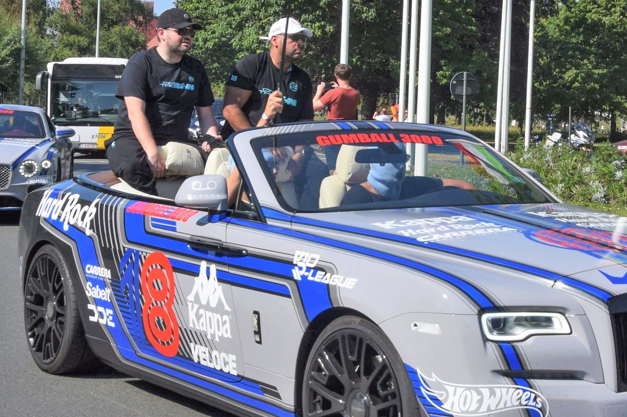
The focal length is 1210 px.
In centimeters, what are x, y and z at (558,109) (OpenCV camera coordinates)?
(1237, -504, 6059)

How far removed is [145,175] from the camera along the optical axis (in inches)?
281

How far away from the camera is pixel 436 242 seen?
4.89 meters

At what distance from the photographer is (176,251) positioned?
5.95m

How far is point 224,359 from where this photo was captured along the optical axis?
5.59 meters

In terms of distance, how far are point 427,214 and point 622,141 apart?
44736mm

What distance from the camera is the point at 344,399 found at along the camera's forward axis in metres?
4.87

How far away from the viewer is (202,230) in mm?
5788

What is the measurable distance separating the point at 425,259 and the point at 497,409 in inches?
26.5

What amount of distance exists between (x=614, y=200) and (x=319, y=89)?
28.0 ft

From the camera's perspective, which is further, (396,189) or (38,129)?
(38,129)

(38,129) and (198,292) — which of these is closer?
(198,292)

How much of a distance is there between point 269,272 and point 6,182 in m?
11.3

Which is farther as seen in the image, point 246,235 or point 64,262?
point 64,262

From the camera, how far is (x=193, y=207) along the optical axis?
5736mm

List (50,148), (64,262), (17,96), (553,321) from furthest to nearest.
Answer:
(17,96)
(50,148)
(64,262)
(553,321)

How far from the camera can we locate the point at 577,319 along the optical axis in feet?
14.2

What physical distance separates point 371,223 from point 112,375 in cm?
268

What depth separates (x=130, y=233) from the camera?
639cm

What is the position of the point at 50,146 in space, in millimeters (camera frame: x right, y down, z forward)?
(-3450, -830, 16311)

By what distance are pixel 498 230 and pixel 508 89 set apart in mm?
31475

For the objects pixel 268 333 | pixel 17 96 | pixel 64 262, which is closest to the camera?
pixel 268 333

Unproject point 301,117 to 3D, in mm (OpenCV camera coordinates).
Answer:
(-98, -761, 10100)
